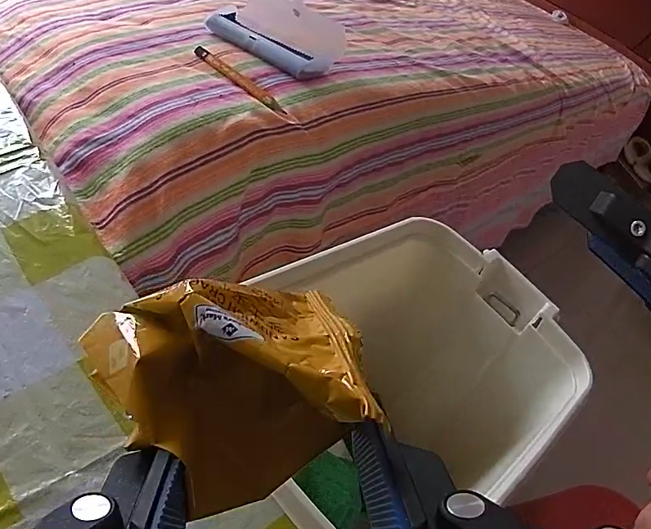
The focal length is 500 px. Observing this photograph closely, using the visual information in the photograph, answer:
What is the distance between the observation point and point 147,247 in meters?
0.332

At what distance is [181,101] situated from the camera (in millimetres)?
398

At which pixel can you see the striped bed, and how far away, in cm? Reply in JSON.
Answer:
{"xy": [289, 82], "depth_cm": 47.4}

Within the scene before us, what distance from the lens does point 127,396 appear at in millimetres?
91

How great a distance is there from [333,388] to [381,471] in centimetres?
1.9

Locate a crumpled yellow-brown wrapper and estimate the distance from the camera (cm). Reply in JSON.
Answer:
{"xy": [227, 377], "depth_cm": 9.7}

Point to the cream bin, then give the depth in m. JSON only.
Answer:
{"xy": [509, 344], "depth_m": 0.337}

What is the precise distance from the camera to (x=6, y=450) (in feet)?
0.556

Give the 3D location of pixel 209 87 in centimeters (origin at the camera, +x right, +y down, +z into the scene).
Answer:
(-10.2, -16.1, 42.9)

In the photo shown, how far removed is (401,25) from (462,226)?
13.89 inches

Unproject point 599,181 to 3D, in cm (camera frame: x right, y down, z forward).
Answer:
(9.4, -2.9, 15.3)

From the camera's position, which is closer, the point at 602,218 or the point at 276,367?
the point at 276,367

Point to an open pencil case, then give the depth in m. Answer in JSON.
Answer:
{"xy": [280, 33], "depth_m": 0.515}

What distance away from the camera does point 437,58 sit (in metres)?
0.681

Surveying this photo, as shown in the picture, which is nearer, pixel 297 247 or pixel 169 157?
pixel 169 157

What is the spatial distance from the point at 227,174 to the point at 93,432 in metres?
0.241

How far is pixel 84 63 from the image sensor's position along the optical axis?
0.430 metres

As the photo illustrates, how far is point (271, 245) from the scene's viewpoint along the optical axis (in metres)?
0.461

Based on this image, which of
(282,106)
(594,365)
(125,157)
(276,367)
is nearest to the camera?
(276,367)

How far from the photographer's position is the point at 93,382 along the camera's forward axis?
20.6 centimetres

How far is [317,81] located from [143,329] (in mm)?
442
